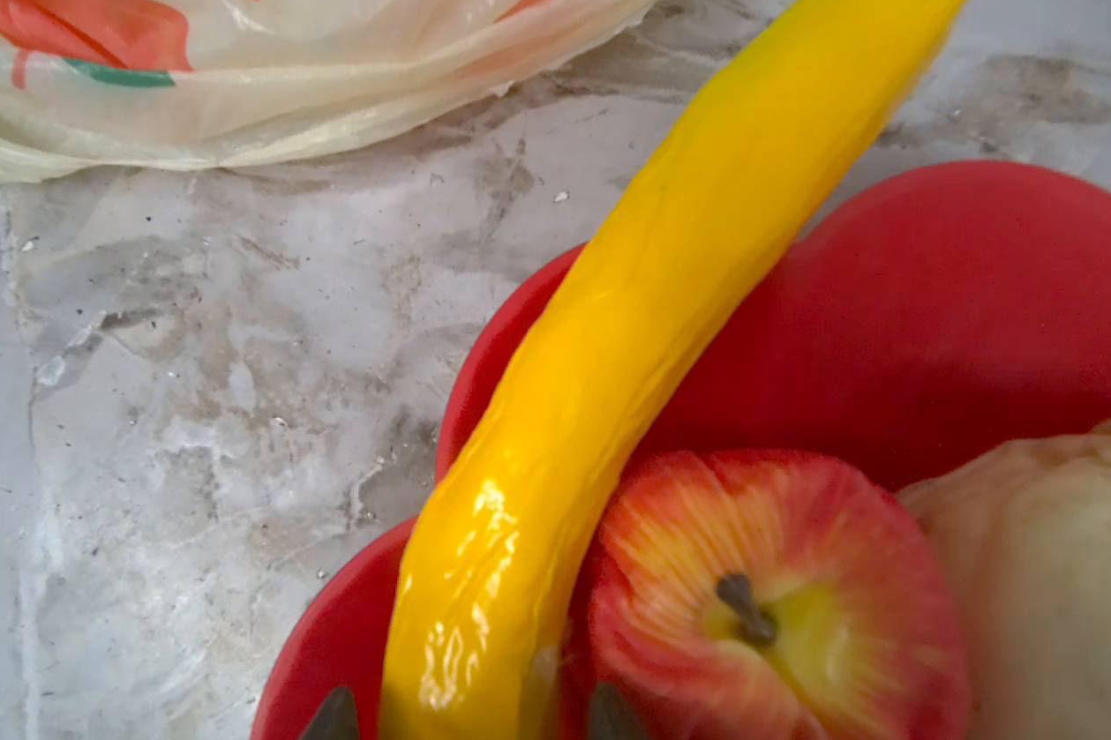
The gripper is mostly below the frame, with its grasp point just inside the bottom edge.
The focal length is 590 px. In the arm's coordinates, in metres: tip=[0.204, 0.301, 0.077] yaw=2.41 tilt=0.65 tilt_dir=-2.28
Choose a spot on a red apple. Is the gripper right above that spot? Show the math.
Red apple: at (777, 642)
Spot straight below the gripper: (478, 719)
Error right in the image ≈ 0.047 m
Error up in the image ≈ 0.012 m
Image right, in the arm's axes = (cos(yaw), sin(yaw)) = (cos(2.41), sin(2.41)) = (-0.744, 0.668)
Image up, in the arm's axes = (-sin(yaw), cos(yaw)) = (-0.668, -0.744)
Move = error right × image right + error up × image up = 0.047 × (-0.744, 0.668) + 0.012 × (-0.668, -0.744) = (-0.043, 0.022) m
Goal = tip + move = (0.204, 0.301) + (-0.043, 0.022) = (0.161, 0.323) m
Length of the move = √((-0.043)² + 0.022²) = 0.048 m
Lined up (within 0.02 m)? 0.048 ≥ 0.02, so no
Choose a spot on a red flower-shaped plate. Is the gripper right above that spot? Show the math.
Red flower-shaped plate: at (989, 308)
Spot straight below the gripper: (478, 719)
Error right in the image ≈ 0.114 m
Error up in the image ≈ 0.072 m
Image right, in the arm's axes = (cos(yaw), sin(yaw)) = (cos(2.41), sin(2.41)) = (-0.744, 0.668)
Image up, in the arm's axes = (-sin(yaw), cos(yaw)) = (-0.668, -0.744)
Move = error right × image right + error up × image up = 0.114 × (-0.744, 0.668) + 0.072 × (-0.668, -0.744) = (-0.133, 0.023) m
Goal = tip + move = (0.204, 0.301) + (-0.133, 0.023) = (0.071, 0.324) m
Length of the move = √((-0.133)² + 0.023²) = 0.135 m
Lined up (within 0.02 m)? 0.135 ≥ 0.02, so no
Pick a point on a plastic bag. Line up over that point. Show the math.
Plastic bag: at (153, 11)
Spot straight below the gripper: (478, 719)
Error right in the image ≈ -0.068 m
Error up in the image ≈ 0.125 m
Image right, in the arm's axes = (cos(yaw), sin(yaw)) = (cos(2.41), sin(2.41)) = (-0.744, 0.668)
Image up, in the arm's axes = (-sin(yaw), cos(yaw)) = (-0.668, -0.744)
Move = error right × image right + error up × image up = -0.068 × (-0.744, 0.668) + 0.125 × (-0.668, -0.744) = (-0.033, -0.138) m
Goal = tip + move = (0.204, 0.301) + (-0.033, -0.138) = (0.171, 0.163) m
Length of the move = √((-0.033)² + (-0.138)²) = 0.142 m
Lined up before moving (within 0.02 m)? 0.142 ≥ 0.02, so no
